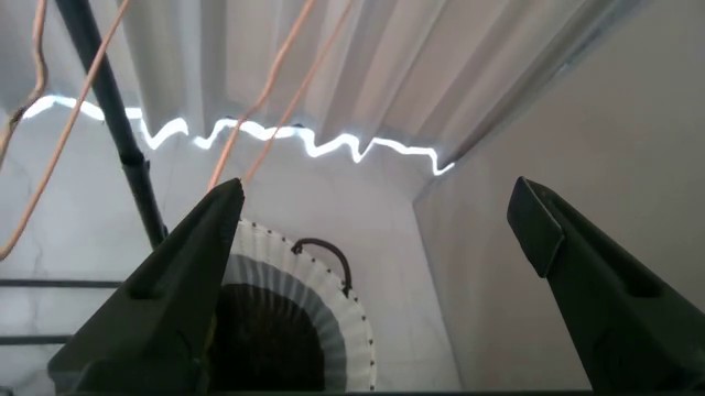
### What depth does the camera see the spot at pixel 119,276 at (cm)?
I'd estimate 100.4 centimeters.

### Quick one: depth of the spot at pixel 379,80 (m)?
It's 1.203 meters away.

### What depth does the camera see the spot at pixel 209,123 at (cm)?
Looks like 125.2 centimeters.

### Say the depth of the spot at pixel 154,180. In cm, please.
It's 117.4 centimeters away.

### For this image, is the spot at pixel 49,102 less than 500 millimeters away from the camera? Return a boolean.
false

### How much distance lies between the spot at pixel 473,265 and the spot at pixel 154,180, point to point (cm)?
Approximately 107.2 centimeters.

